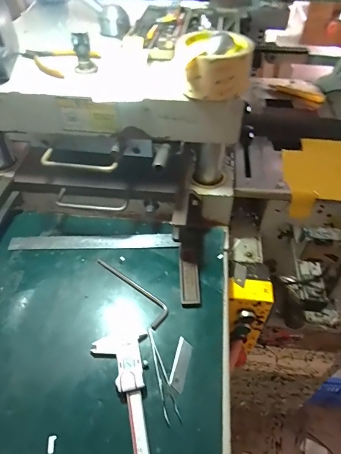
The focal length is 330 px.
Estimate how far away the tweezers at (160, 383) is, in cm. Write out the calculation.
Edges: (149, 328), (180, 423)
Physical span parallel to the image plane ≈ 12.2 cm
Span in the image = √((180 − 149)² + (423 − 328)²) = 100 px
Distance from the camera = focal length × physical span ÷ span in the image = 330 × 12.2 ÷ 100 = 40.3 cm
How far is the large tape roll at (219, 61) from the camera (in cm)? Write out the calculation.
Edges: (174, 58), (252, 58)
Physical span parallel to the image plane ≈ 9.8 cm
Span in the image = 252 − 174 = 78 px
Distance from the camera = focal length × physical span ÷ span in the image = 330 × 9.8 ÷ 78 = 41.5 cm
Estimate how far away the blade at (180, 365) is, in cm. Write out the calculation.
Edges: (186, 341), (174, 390)
Physical span parallel to the image plane ≈ 6.3 cm
Span in the image = √((186 − 174)² + (390 − 341)²) = 50 px
Distance from the camera = focal length × physical span ÷ span in the image = 330 × 6.3 ÷ 50 = 41.6 cm
